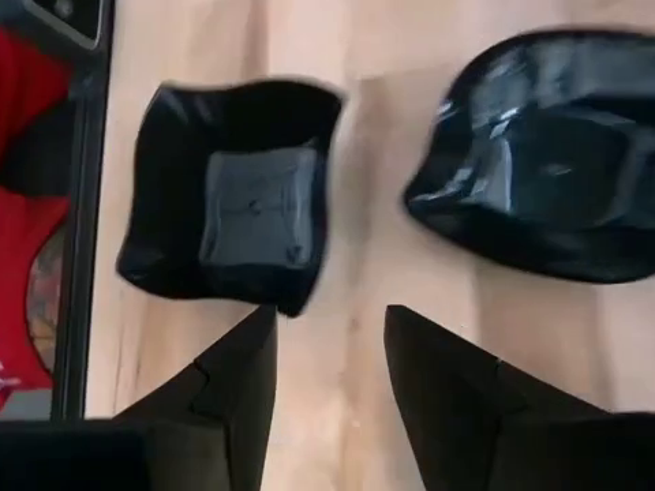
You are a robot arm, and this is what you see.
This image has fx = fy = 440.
Input: Can you tell if the wavy-edged square plate at (235, 194) is closer to the camera than the rounded plate at (572, 154)?
Output: No
Input: how far apart the surface at (62, 349) and the wavy-edged square plate at (235, 194)
Give it in m.
Output: 0.127 m
Input: Give me the range from the camera to the surface at (62, 349). Give it in m.
Output: 0.221 m
Input: Depth estimate for the surface at (521, 119), please. Give it in m.
Output: 0.157 m
Input: hey which is further back, the surface at (628, 244) or the surface at (270, 44)
Output: The surface at (270, 44)
Input: please estimate depth for the surface at (300, 145)
Give it in m.
Output: 0.183 m
Input: Would you say the surface at (494, 113) lies more than 0.2 m from where the camera is?
Output: No
